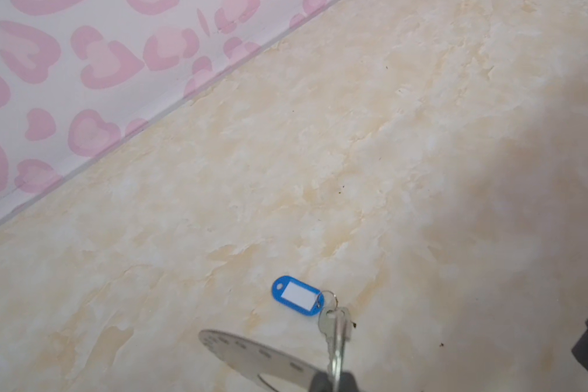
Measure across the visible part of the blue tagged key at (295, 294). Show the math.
True size ≈ 4.7 cm
Edge pixels: (273, 283), (321, 307)
Size in pixels = √((321 - 273)² + (307 - 283)²) = 54 px
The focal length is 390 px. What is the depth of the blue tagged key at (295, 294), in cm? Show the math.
Distance = focal length × true size / size in pixels = 390 × 4.7 / 54 = 33.9 cm
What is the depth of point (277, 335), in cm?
31.3
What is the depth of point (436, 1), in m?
0.572
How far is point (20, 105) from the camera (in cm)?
42.9
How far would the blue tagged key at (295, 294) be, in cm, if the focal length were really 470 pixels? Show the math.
Distance = focal length × true size / size in pixels = 470 × 4.7 / 54 = 40.9 cm
